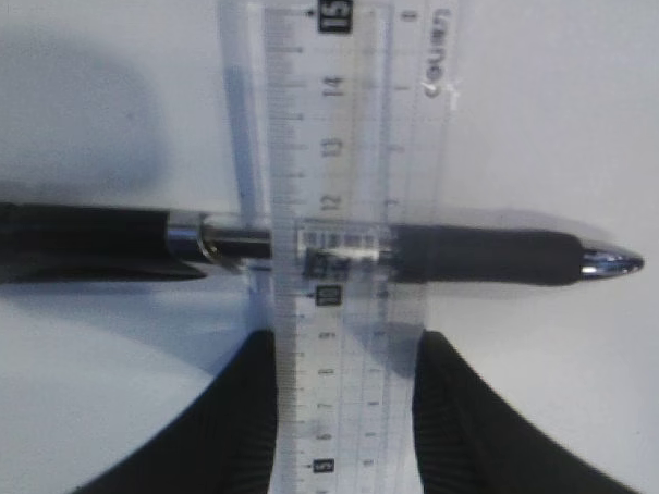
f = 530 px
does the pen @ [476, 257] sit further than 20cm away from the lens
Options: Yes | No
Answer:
No
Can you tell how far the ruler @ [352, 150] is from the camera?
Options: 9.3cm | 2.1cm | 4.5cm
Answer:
9.3cm
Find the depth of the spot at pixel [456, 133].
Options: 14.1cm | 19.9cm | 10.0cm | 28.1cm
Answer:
10.0cm
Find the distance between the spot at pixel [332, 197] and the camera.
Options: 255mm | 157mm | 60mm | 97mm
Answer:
97mm
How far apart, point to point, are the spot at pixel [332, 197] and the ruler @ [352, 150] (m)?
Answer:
0.009m.
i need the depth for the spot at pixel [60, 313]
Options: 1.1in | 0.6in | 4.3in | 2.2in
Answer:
4.3in
